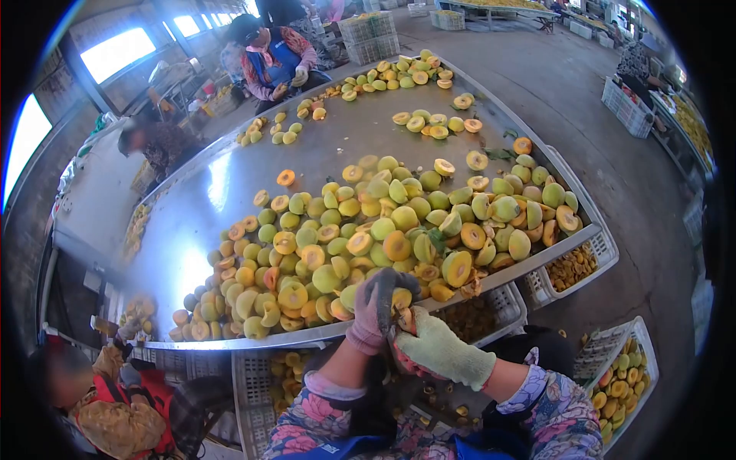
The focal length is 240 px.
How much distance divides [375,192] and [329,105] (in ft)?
2.109

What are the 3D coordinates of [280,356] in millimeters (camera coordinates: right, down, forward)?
(-307, 482, 745)

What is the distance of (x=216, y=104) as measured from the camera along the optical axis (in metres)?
2.450

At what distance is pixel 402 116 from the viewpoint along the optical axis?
701 mm

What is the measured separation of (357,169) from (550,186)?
511 mm

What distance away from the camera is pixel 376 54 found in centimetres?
202.8

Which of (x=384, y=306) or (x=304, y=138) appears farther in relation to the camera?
(x=304, y=138)

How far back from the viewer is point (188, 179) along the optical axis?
1102 mm

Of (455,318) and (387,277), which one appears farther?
(455,318)

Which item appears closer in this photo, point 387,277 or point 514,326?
point 387,277

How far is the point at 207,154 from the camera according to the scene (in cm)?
105.9

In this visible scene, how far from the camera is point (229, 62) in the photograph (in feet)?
6.643

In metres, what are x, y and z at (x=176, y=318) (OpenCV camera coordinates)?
(-0.600, 0.291, 0.535)

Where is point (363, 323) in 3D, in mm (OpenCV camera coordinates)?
(1, 131, 302)

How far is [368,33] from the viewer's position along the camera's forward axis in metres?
1.781

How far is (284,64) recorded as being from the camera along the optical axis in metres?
1.067

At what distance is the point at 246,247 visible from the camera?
61.5 centimetres

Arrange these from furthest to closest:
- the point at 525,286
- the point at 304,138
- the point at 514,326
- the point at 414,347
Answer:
the point at 304,138
the point at 525,286
the point at 514,326
the point at 414,347

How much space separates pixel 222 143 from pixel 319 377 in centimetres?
121.5

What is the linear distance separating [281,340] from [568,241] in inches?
24.96

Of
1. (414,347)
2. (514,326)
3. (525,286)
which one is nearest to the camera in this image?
(414,347)

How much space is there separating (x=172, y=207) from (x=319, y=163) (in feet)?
3.279

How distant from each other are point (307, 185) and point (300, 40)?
101.6 cm
